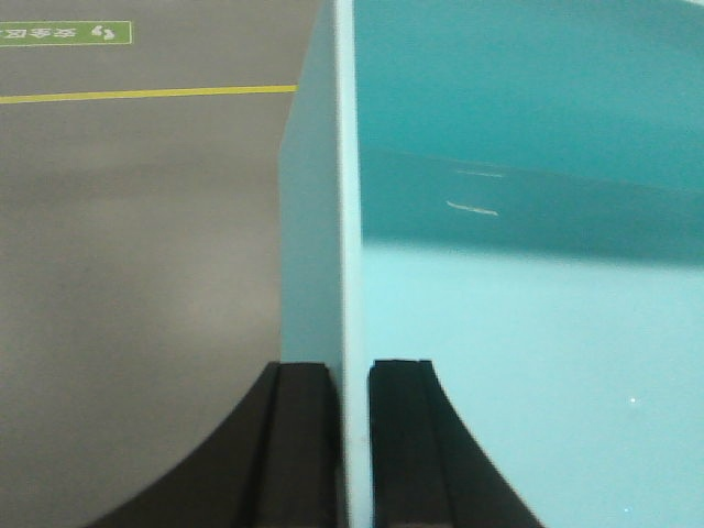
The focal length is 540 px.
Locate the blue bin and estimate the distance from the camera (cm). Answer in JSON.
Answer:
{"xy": [527, 362], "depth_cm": 25.0}

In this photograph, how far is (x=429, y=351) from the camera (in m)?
0.224

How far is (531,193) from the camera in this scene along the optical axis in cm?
44.3

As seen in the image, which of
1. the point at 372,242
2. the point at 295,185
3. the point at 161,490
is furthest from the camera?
the point at 372,242

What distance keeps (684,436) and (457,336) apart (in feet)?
0.486

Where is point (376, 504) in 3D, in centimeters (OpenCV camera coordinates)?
(0.5, 3.8, 7.9)

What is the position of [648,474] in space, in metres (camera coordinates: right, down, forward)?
(0.138, 0.105, 0.245)

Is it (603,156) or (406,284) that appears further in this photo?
(603,156)

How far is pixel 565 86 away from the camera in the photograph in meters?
0.267

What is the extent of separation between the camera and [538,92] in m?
0.274

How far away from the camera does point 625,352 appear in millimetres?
309

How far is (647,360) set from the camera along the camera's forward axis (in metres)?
0.321

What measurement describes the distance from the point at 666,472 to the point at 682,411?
0.068 meters

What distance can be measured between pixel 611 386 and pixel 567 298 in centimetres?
6.3

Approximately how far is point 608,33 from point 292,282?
0.158 metres

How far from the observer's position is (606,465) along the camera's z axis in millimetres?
233

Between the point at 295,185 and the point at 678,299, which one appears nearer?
the point at 295,185

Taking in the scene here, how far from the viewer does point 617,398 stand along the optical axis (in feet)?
0.894
